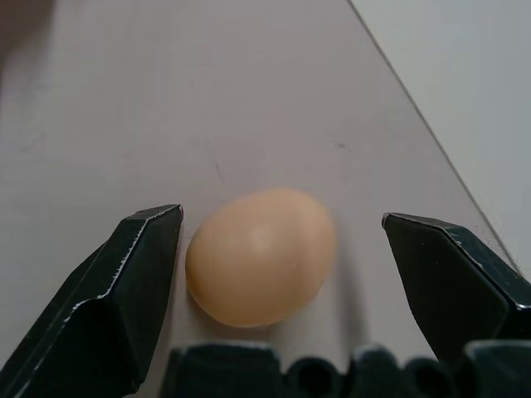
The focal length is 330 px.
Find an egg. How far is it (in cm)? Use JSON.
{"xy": [261, 254], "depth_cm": 8.6}
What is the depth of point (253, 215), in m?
0.091
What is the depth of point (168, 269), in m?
0.085
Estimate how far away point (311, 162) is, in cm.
14.1
